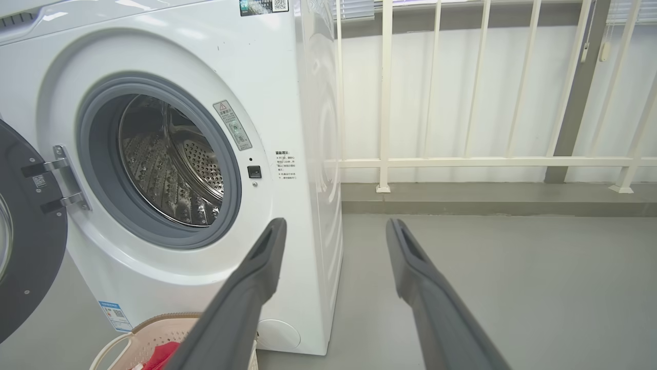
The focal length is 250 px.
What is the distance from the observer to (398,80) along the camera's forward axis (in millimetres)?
1256

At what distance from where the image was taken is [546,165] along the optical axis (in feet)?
4.182

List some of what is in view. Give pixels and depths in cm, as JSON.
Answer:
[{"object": "white barred railing", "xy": [461, 161], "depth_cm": 130.1}]

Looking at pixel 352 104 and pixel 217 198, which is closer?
pixel 217 198

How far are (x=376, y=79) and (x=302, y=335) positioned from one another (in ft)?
3.882

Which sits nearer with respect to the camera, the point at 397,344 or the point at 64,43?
the point at 64,43

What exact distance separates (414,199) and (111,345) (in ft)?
4.029

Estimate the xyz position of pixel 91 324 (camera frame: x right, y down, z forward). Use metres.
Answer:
(-0.749, 0.378, 0.765)

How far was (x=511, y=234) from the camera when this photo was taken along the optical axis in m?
1.063

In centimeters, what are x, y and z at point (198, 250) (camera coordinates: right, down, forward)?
(-28.0, 9.9, 54.5)

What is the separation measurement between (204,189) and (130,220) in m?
0.388

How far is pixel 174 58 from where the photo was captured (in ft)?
1.264

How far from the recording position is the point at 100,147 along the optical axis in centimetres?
50.9

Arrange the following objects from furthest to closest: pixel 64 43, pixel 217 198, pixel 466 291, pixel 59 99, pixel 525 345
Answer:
pixel 217 198
pixel 466 291
pixel 525 345
pixel 59 99
pixel 64 43

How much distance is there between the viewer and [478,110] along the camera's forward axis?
1.240 meters

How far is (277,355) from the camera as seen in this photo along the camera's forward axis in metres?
0.634

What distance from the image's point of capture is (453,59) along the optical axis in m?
1.176

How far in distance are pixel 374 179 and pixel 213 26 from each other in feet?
3.955
